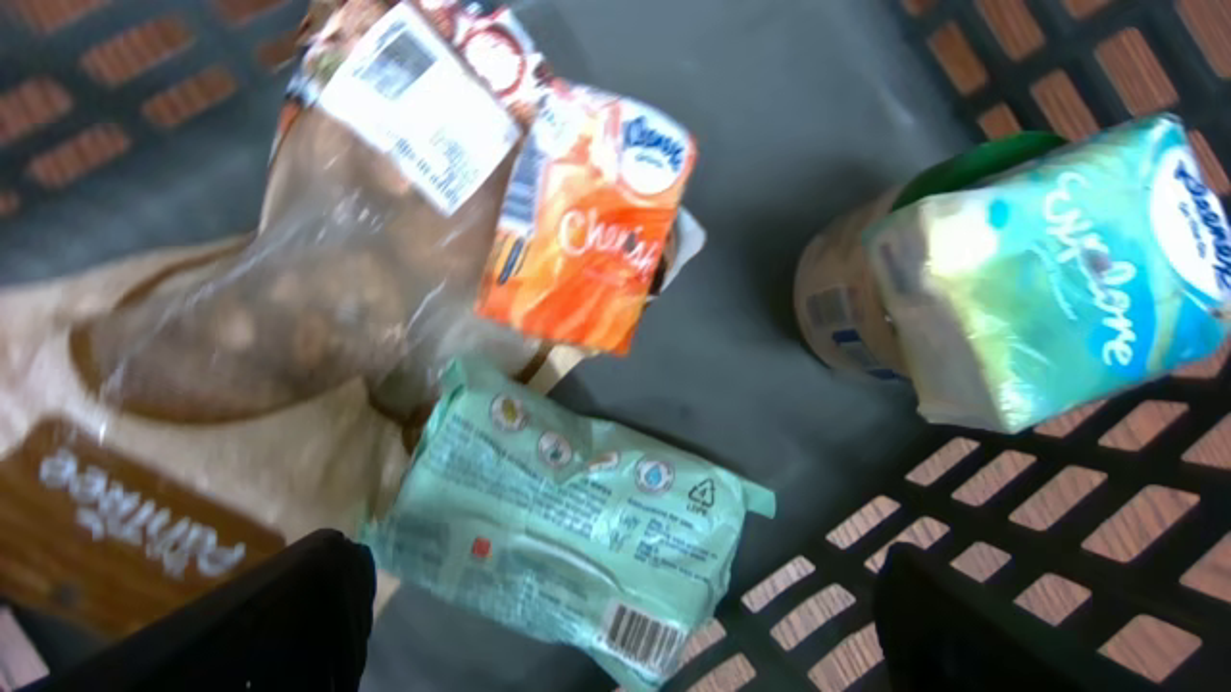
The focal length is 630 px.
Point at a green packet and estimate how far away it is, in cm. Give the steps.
Pixel: (576, 510)
Endpoints: (414, 453), (721, 600)
Span in pixels = sqrt((721 - 414)^2 + (600 - 453)^2) = 340 px
Actual span: about 10.8 cm
Depth = focal length * actual span / span in pixels = 630 * 10.8 / 340 = 20.0 cm
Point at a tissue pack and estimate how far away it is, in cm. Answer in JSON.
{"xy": [1049, 270], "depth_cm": 13.0}
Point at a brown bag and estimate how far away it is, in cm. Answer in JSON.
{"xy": [212, 366], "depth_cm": 17.5}
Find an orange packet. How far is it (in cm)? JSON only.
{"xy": [585, 229], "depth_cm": 17.7}
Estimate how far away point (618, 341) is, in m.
0.20
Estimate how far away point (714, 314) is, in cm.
23.6
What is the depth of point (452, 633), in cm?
22.2
